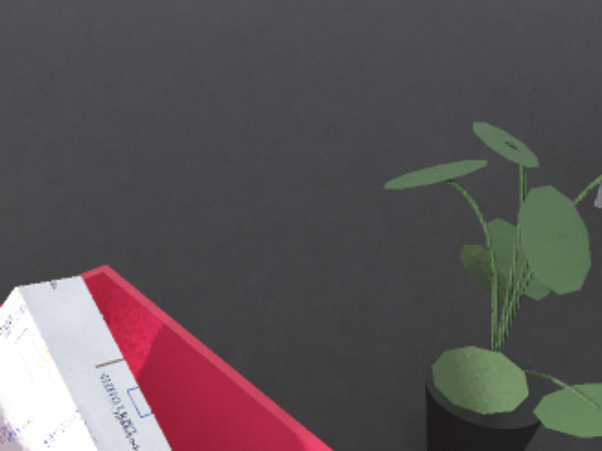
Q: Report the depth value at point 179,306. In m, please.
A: 1.09 m.
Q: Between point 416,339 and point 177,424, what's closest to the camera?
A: Point 177,424.
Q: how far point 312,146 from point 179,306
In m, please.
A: 0.62 m.
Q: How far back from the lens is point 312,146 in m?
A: 1.61 m.
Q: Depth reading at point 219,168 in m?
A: 1.50 m.
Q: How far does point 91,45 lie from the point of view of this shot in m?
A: 2.15 m.
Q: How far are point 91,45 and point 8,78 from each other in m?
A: 0.32 m.
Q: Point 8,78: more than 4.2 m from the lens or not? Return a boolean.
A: False
